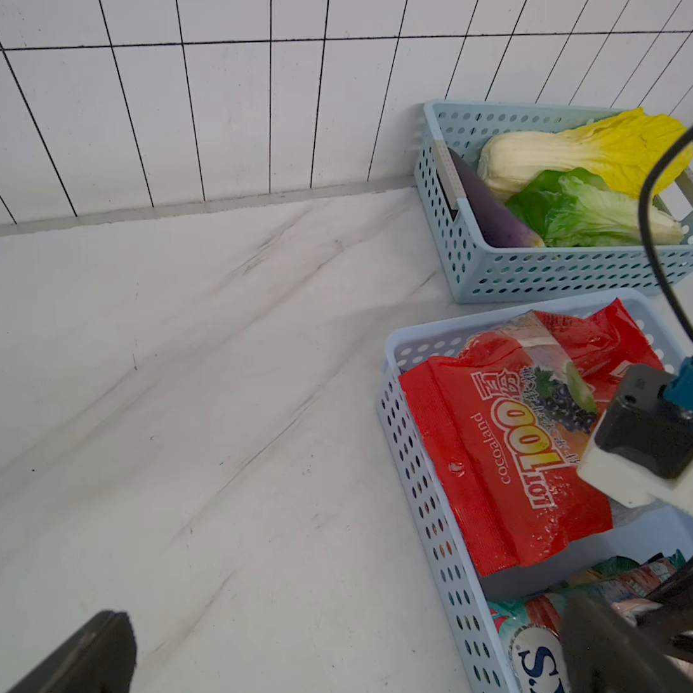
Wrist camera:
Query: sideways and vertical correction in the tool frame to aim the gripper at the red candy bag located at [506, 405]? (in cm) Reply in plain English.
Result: The in-plane displacement from the gripper axis to the red candy bag located at [506, 405] amounts to 10.9 cm to the right and 3.9 cm down.
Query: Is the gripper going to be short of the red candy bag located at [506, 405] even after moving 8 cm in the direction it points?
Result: yes
